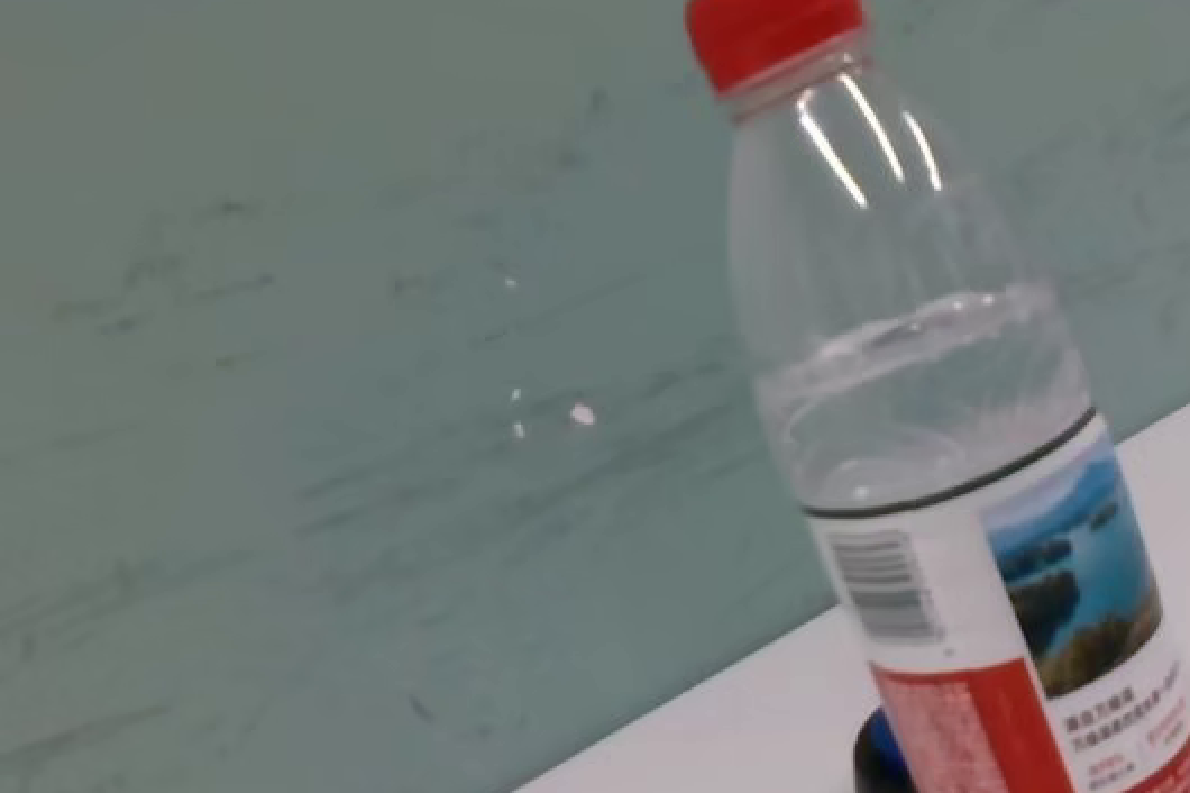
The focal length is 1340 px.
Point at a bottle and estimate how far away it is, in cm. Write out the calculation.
Location: (939, 441)
Opposite edges: (796, 493), (1085, 382)
Size in pixels = √((1085 - 796)² + (493 - 382)²) = 310 px
True size ≈ 6.0 cm
Distance from the camera = focal length × true size / size in pixels = 1340 × 6.0 / 310 = 25.9 cm
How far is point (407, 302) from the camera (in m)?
0.51
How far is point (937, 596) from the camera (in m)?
0.26
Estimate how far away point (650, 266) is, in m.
0.55
